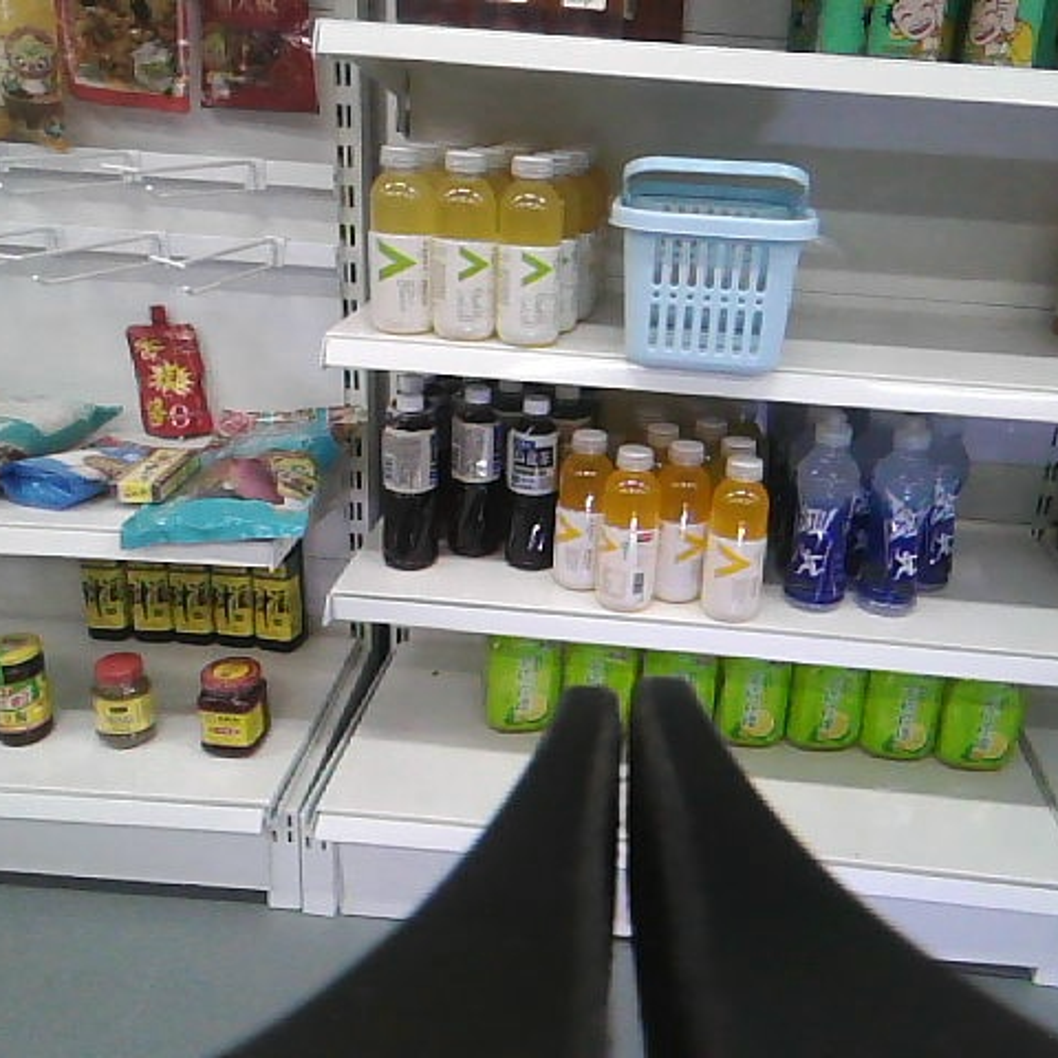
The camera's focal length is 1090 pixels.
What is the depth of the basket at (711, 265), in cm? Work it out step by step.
Physical span ≈ 16.3 cm
Edges: (624, 260), (795, 270)
Apparent span = √((795 − 624)² + (270 − 260)²) = 171 px
Depth = focal length × physical span / apparent span = 1090 × 16.3 / 171 = 103.9 cm
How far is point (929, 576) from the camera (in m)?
1.33
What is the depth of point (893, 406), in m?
1.10
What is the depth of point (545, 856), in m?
0.08
